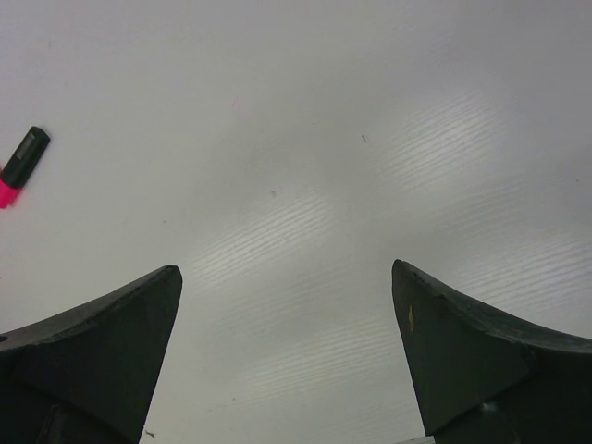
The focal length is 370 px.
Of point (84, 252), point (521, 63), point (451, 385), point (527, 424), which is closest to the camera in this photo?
point (527, 424)

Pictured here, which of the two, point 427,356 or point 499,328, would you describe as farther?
point 427,356

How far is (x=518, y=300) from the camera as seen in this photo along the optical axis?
27.0cm

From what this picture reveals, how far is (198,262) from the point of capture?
353mm

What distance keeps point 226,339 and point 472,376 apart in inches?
11.69

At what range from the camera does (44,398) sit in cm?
7.0

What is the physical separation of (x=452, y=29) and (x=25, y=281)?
1.684 ft

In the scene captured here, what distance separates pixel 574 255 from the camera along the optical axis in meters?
0.257

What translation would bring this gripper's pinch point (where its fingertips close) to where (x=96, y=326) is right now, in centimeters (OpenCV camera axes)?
(-4.3, 0.5, -6.2)

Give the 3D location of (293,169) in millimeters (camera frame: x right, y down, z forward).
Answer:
(-4, -48, 319)

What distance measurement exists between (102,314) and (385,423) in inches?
11.16

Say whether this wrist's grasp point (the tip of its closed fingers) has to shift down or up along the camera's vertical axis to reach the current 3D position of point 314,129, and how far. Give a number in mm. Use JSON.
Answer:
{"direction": "up", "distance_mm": 101}

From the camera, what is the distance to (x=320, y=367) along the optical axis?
32.0 centimetres

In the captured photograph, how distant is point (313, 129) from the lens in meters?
0.312

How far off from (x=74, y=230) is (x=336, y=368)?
1.035 feet

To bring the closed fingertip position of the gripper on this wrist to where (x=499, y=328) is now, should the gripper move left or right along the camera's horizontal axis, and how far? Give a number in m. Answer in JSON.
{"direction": "right", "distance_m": 0.050}

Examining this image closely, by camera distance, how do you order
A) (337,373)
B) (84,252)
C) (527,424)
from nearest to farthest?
(527,424) < (337,373) < (84,252)

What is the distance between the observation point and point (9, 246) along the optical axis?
0.433 metres

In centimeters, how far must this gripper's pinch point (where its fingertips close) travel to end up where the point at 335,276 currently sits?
16.9

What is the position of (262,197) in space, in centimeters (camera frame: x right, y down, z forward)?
(-3.2, -2.4, 33.0)

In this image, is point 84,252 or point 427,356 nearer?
point 427,356

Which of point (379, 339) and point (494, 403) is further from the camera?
point (379, 339)

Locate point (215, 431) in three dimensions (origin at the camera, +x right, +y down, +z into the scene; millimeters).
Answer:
(-80, 203, 356)

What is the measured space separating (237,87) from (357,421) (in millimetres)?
313

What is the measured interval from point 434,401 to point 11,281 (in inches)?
19.94

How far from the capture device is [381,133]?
29.5 centimetres

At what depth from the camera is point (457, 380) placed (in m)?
0.089
